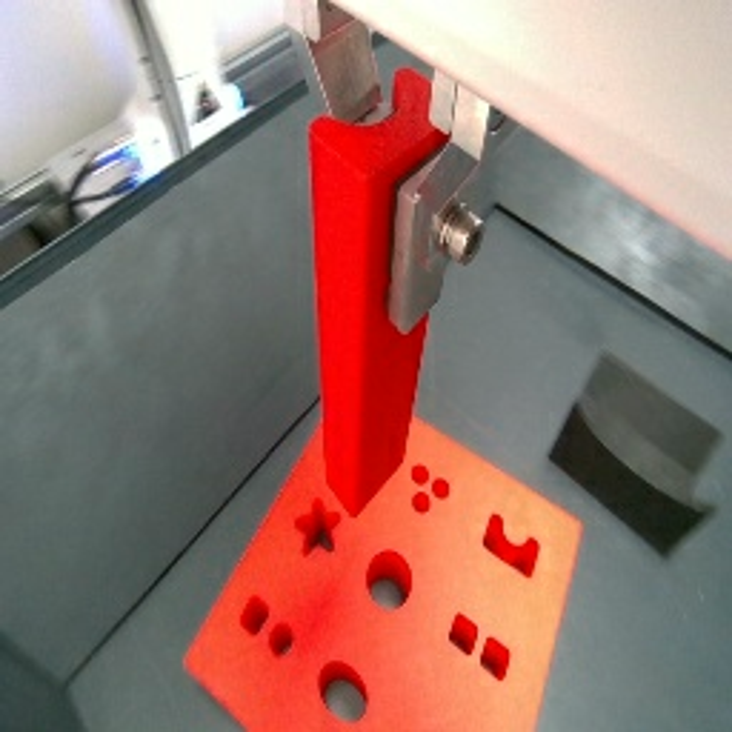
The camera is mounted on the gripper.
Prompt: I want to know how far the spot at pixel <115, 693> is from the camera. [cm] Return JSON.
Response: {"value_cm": 35.8}

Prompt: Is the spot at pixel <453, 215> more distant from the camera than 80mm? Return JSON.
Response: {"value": true}

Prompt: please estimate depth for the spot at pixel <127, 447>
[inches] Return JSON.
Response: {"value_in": 15.0}

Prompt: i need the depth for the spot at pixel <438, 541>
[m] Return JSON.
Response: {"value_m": 0.364}

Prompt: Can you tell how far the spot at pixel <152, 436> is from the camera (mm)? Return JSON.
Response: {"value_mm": 394}

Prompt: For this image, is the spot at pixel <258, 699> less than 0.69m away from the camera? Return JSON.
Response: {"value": true}

